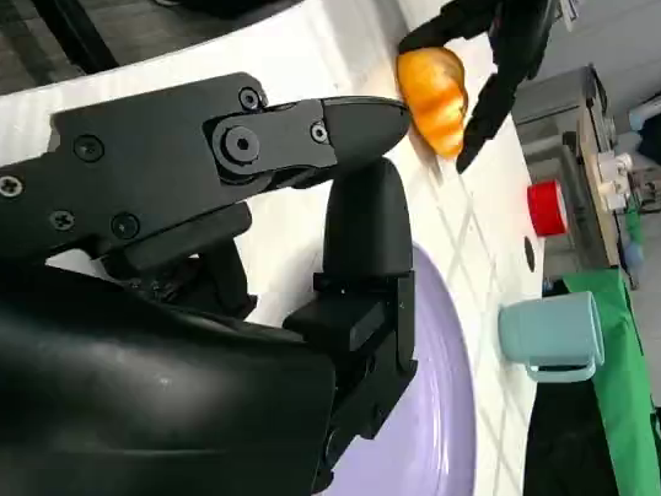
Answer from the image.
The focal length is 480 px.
Where along the depth axis is pixel (393, 426), counting from the camera?
(A) 0.17 m (B) 0.27 m

(B)

Camera distance of pixel (510, 3)?
(A) 2.14 m (B) 0.30 m (C) 1.11 m (D) 0.58 m

(B)

Distance from camera: which is greater, pixel (496, 9) or pixel (35, 150)?
(A) pixel (35, 150) (B) pixel (496, 9)

(B)

What's nearer the camera in this picture, pixel (505, 5) or pixel (436, 125)?
(A) pixel (436, 125) (B) pixel (505, 5)

(B)

Estimate the true distance between pixel (510, 3) and pixel (436, 125).
(A) 0.13 m (B) 0.09 m

(B)

I'd like the distance from the camera to pixel (462, 5).
(A) 0.32 m (B) 0.19 m (C) 0.55 m

(A)

